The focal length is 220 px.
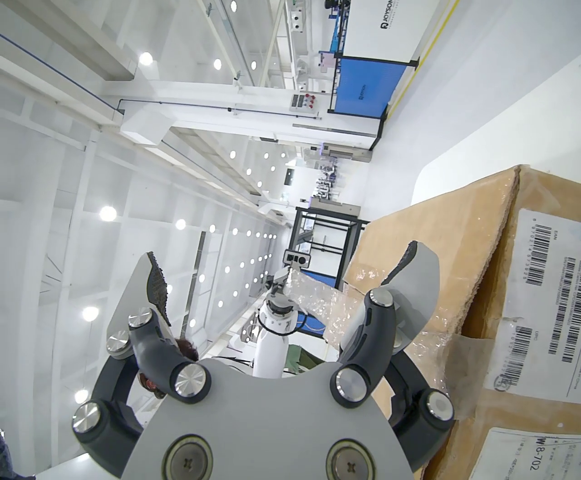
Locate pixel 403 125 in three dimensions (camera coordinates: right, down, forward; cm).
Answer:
(166.7, -144.6, 283.0)

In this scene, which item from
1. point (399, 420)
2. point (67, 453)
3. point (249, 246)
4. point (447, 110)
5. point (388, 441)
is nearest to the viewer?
point (388, 441)

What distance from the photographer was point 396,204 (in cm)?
258.2

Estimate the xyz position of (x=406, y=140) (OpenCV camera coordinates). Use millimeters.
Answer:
(1588, -1170, 2657)

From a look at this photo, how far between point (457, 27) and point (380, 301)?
9.627 ft

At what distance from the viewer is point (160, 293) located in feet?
0.34

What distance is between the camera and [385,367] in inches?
2.45

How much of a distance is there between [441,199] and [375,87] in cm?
428.7

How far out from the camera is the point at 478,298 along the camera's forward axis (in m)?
0.12

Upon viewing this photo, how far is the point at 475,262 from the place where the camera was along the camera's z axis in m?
0.12

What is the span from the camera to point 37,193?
2.46 meters

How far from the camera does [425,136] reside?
2117mm

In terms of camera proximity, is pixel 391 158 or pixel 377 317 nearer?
pixel 377 317

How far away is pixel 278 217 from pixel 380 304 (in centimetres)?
650.6

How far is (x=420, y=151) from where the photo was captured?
2181mm

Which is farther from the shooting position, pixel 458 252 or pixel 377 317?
pixel 458 252

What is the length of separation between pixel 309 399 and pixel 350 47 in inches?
156.91

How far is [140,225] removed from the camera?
3.63 m

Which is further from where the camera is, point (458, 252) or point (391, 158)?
point (391, 158)

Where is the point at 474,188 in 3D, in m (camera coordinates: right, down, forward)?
(0.133, -0.030, 0.140)

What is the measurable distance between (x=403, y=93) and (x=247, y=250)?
501.3cm

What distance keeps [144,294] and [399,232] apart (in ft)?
0.81

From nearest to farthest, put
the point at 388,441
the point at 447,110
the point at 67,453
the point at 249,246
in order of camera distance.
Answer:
the point at 388,441 → the point at 447,110 → the point at 67,453 → the point at 249,246
